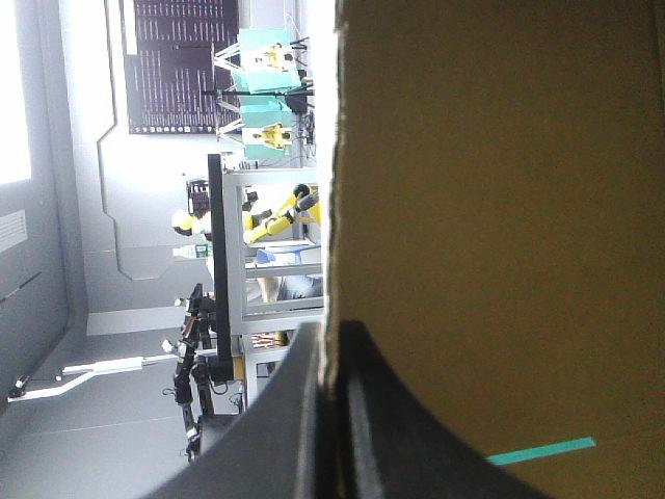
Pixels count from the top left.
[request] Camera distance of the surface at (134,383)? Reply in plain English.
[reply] It's roughly 3.84 m from the lens.
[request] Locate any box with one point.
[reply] (499,208)
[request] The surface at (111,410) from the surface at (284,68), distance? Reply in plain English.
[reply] Close to 2.57 m.
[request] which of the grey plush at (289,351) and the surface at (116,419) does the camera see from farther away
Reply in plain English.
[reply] I don't see the grey plush anywhere in the frame.
